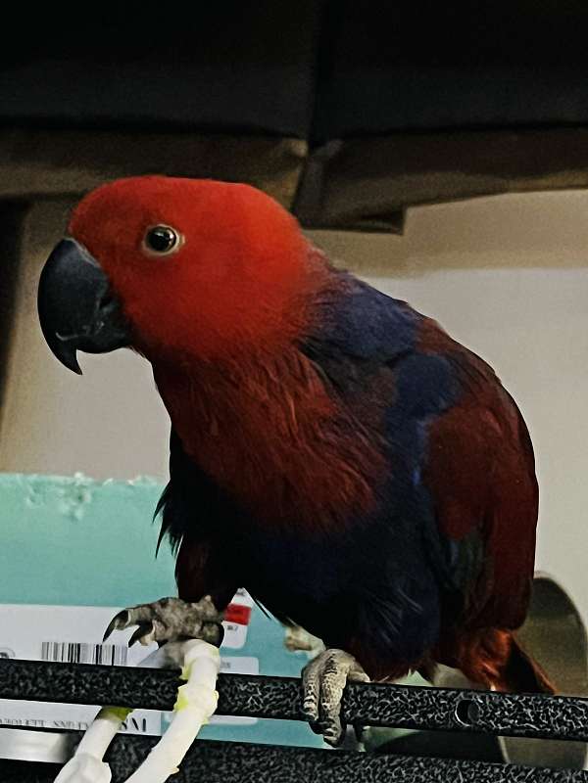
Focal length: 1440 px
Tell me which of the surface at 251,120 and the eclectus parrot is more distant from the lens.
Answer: The surface at 251,120.
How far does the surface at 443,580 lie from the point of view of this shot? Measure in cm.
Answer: Its depth is about 49.6cm.
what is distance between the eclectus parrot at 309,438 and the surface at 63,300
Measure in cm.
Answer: The distance is about 9.0cm.
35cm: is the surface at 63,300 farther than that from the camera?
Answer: yes
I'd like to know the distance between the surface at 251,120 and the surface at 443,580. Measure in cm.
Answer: 23.8cm
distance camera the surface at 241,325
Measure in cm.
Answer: The depth is 45.8cm.
